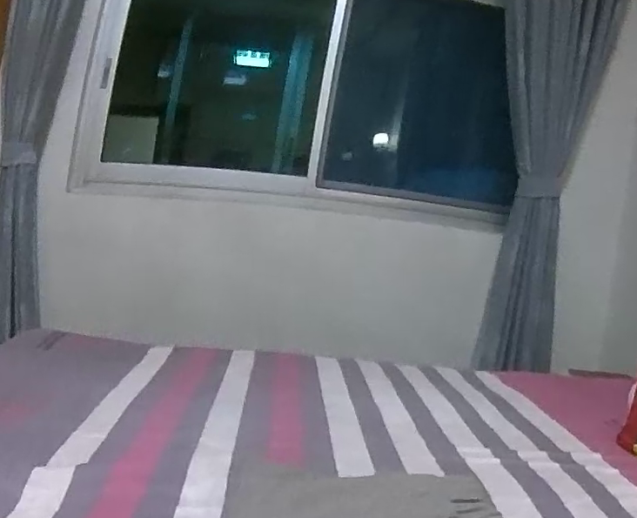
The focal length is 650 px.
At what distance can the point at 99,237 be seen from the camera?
2209 millimetres

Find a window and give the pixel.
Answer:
(312,50)

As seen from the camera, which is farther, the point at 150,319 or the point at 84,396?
the point at 150,319

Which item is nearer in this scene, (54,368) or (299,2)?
(54,368)

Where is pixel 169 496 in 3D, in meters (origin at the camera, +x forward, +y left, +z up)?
(0.724, 0.186, -0.272)

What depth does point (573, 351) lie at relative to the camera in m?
2.38

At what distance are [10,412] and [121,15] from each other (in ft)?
5.60

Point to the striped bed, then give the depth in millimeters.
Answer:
[8,504], 648 millimeters

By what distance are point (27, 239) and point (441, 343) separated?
153.1cm

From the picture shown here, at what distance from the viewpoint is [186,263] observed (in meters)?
2.24

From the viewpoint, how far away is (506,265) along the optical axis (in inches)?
89.77

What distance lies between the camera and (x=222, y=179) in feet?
7.50

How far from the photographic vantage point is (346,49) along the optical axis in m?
2.33

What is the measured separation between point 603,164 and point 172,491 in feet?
7.08

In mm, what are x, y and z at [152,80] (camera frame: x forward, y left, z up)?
(2272, 617, 667)

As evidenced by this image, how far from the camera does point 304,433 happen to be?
1002mm

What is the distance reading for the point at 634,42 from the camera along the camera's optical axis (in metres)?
2.33

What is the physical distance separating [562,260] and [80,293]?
1.78m

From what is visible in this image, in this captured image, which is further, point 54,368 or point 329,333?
point 329,333
